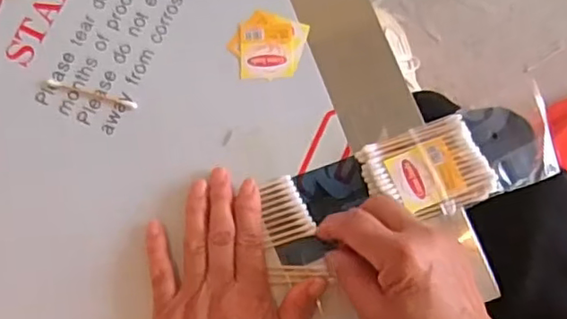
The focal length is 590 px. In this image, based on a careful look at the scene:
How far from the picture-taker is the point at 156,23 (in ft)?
1.481

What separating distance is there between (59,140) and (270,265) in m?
0.181

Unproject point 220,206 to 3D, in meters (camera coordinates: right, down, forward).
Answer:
(-0.044, 0.032, 0.409)

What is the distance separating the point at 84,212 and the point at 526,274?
1.012 ft

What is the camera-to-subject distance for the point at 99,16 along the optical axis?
1.485 ft

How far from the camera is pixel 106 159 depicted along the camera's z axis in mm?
431

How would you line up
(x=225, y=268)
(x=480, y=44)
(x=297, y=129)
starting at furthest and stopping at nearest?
(x=480, y=44) > (x=297, y=129) > (x=225, y=268)

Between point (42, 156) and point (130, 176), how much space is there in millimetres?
68

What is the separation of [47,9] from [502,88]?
0.677 metres

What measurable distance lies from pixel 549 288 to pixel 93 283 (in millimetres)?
308

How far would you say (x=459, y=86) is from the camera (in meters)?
0.918

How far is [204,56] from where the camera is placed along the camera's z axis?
0.446 metres

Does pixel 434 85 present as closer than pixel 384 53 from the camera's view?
No

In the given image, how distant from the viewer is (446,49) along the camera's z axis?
922 millimetres

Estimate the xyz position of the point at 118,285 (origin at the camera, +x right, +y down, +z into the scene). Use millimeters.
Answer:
(-116, 88, 414)

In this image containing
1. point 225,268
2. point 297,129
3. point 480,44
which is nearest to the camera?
point 225,268

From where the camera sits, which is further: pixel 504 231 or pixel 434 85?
pixel 434 85

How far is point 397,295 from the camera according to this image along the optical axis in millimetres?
343

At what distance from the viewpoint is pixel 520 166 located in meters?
0.413

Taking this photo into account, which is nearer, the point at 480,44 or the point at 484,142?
the point at 484,142

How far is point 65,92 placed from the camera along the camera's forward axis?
44.0cm

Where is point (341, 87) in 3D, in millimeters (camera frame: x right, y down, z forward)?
(43, -54, 443)

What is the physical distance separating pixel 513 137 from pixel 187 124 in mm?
230
